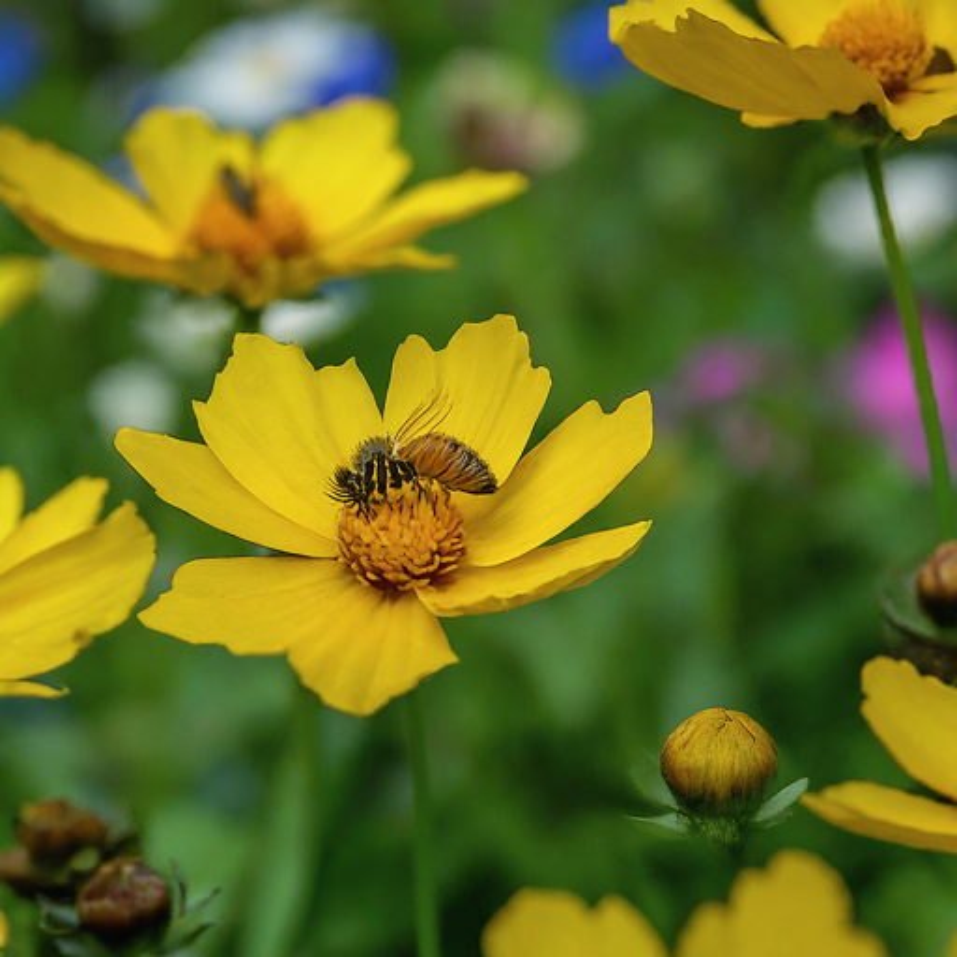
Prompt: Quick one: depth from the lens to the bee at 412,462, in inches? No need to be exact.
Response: 7

